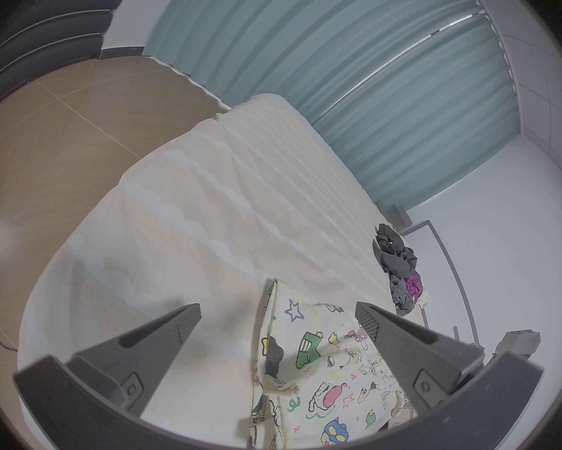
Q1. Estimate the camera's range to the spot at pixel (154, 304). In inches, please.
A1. 3.7

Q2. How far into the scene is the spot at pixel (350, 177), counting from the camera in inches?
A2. 43.8

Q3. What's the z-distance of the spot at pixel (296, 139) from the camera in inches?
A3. 22.4

